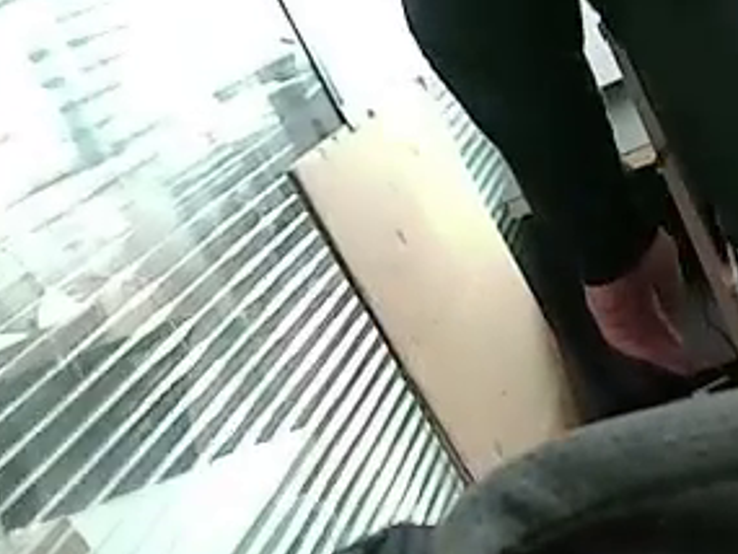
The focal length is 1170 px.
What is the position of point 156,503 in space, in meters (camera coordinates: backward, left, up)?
(-1.029, 0.183, -0.197)

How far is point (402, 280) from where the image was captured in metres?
1.56

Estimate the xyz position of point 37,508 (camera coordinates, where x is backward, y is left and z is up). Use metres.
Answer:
(-0.918, 0.251, -0.178)

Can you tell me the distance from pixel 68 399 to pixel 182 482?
136 millimetres

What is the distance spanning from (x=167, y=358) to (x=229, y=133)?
0.35m

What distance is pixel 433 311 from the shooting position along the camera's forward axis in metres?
1.59

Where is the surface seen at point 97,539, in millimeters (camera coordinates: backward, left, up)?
(-955, 216, -211)

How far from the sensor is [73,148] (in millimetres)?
1136

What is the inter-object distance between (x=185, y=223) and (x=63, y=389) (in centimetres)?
28.8

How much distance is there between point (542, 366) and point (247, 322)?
25.62 inches

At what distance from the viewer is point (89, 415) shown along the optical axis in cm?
100.7

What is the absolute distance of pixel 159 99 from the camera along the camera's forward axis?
1.29m

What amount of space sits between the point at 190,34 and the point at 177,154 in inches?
7.38

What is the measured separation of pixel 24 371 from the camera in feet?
3.18

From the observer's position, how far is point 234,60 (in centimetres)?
145.6

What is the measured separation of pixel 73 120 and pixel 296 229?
1.109ft

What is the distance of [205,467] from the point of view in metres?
1.10

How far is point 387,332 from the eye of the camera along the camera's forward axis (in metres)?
1.48
